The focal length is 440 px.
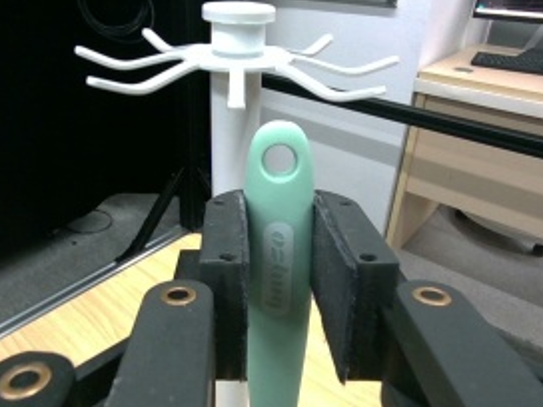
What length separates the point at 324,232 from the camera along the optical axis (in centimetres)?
9.4

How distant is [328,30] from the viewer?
4.747ft

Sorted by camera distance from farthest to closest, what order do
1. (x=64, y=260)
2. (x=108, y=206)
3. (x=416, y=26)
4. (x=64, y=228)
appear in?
(x=108, y=206), (x=64, y=228), (x=64, y=260), (x=416, y=26)

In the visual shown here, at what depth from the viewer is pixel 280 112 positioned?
5.611 feet

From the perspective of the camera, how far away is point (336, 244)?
0.09 metres

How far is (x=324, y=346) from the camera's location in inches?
22.66

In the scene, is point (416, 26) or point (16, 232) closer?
point (416, 26)

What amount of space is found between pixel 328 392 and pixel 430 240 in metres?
1.48

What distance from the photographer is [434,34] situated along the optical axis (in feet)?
4.39

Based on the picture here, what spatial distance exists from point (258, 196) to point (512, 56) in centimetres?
163.6

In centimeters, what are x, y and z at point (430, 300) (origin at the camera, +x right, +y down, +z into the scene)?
(2.5, 1.5, 7.1)

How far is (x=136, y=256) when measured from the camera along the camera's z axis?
1.68 metres

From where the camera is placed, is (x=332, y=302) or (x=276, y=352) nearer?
(x=332, y=302)

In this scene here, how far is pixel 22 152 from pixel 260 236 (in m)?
1.48

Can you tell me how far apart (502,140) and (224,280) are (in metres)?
1.06

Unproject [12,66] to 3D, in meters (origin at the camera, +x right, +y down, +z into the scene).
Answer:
(-0.758, -0.402, 1.211)

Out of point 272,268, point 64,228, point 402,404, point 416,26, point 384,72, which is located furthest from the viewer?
point 64,228

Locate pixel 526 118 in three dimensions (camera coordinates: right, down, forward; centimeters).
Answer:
(68.7, -23.1, 121.9)

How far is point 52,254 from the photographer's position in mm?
1603

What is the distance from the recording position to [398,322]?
70 millimetres

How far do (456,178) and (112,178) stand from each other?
1255 millimetres

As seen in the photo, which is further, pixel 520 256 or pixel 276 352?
pixel 520 256

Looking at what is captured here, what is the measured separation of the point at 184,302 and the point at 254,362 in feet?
0.24
